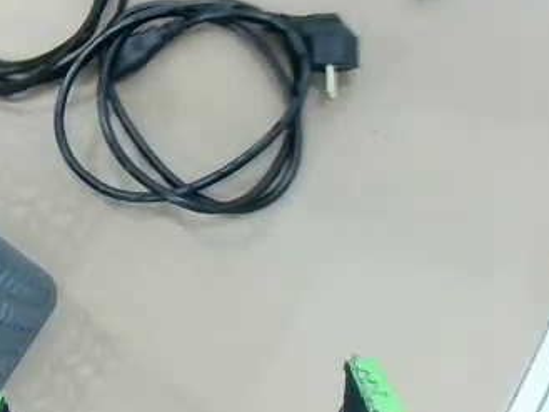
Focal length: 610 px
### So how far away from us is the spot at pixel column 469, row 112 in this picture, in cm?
39.9 cm

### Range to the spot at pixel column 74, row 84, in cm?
39.7 cm

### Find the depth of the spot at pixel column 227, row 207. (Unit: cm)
35.9 cm

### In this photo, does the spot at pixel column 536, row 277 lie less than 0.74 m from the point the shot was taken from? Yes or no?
Yes

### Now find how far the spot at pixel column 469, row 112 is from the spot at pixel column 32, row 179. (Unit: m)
0.300 m

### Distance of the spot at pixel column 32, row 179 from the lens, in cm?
37.8 cm

